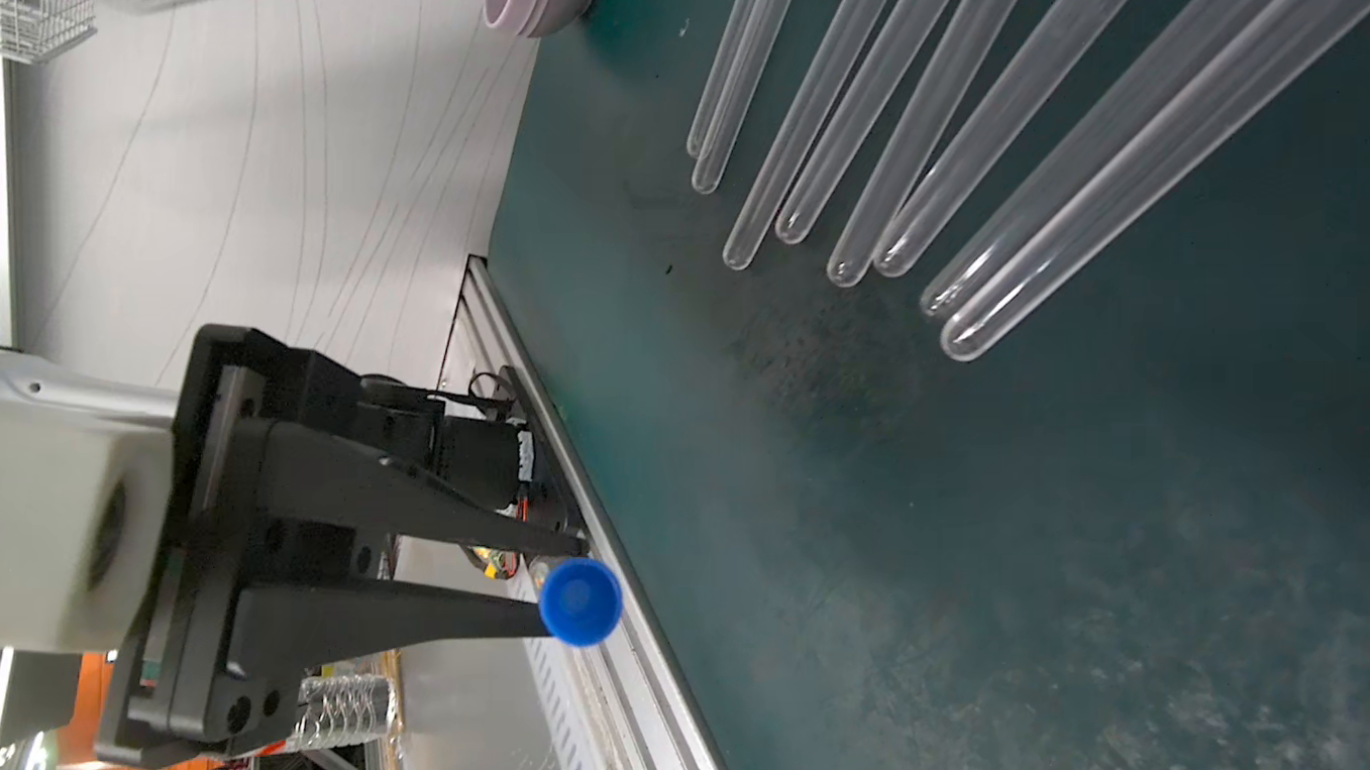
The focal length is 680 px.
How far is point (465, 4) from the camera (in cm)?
61.4
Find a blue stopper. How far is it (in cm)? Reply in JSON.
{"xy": [584, 590], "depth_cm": 17.2}
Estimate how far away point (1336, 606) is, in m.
0.139
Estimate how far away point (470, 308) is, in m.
0.696
